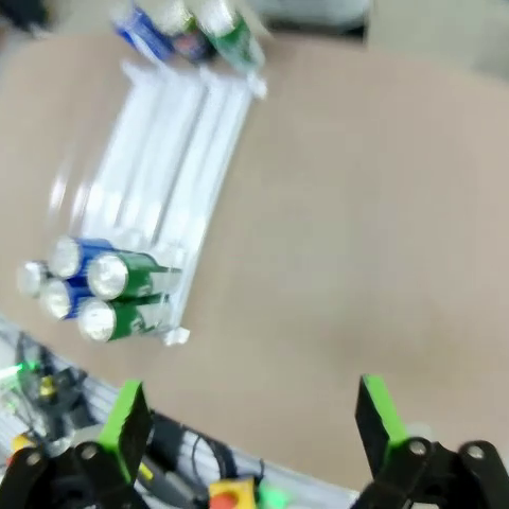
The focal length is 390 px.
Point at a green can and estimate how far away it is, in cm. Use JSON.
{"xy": [123, 275], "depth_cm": 39.3}
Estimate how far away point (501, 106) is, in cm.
41.2
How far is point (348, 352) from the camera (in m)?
0.463
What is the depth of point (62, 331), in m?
0.595
